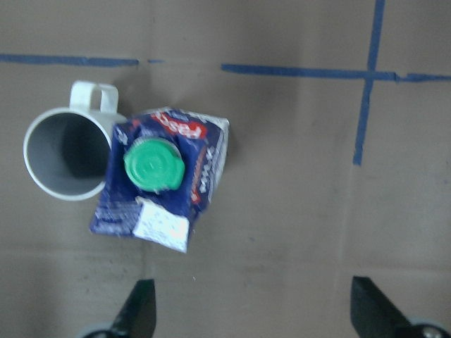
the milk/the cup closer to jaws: the milk
